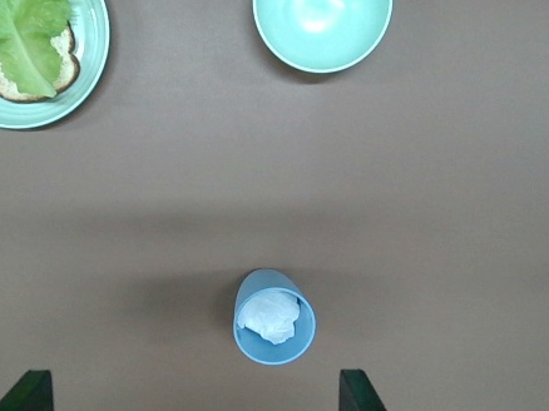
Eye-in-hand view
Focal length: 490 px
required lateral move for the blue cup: right
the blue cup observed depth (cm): 51
